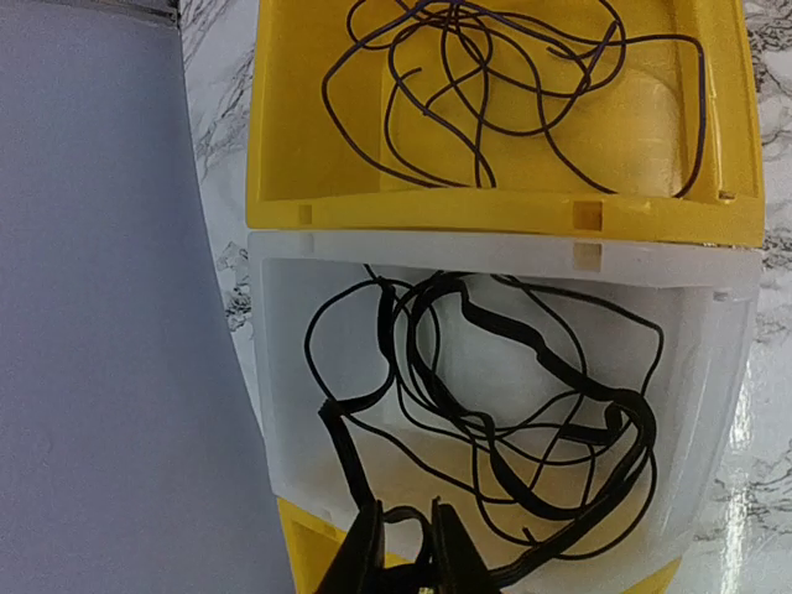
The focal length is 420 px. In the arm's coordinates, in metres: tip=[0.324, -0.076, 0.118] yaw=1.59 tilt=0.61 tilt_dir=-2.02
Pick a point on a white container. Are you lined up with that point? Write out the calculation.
White container: at (290, 285)
Spot straight below the gripper: (532, 386)
Offset right in the picture: about -0.077 m
Offset up in the picture: about 0.050 m
Picture right, in the arm's axes = (cos(yaw), sin(yaw)) = (cos(1.59), sin(1.59)) = (-0.019, 1.000)
Picture up, in the arm's axes = (-sin(yaw), cos(yaw)) = (-1.000, -0.019)
Move = offset right * picture right + offset up * picture up = -0.077 * (-0.019, 1.000) + 0.050 * (-1.000, -0.019) = (-0.049, -0.078) m
Target = tip + move = (0.324, -0.076) + (-0.049, -0.078) = (0.275, -0.154) m
Length of the move = sqrt((-0.049)^2 + (-0.078)^2) = 0.092 m
Lined up (within 0.02 m)? 0.092 >= 0.02, so no
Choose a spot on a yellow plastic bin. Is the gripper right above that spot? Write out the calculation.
Yellow plastic bin: at (309, 182)
Spot straight below the gripper: (532, 386)
Offset right in the picture: about -0.076 m
Offset up in the picture: about 0.090 m
Picture right, in the arm's axes = (cos(yaw), sin(yaw)) = (cos(1.59), sin(1.59)) = (-0.019, 1.000)
Picture up, in the arm's axes = (-sin(yaw), cos(yaw)) = (-1.000, -0.019)
Move = offset right * picture right + offset up * picture up = -0.076 * (-0.019, 1.000) + 0.090 * (-1.000, -0.019) = (-0.089, -0.078) m
Target = tip + move = (0.324, -0.076) + (-0.089, -0.078) = (0.235, -0.154) m
Length of the move = sqrt((-0.089)^2 + (-0.078)^2) = 0.118 m
Lined up (within 0.02 m)? 0.118 >= 0.02, so no
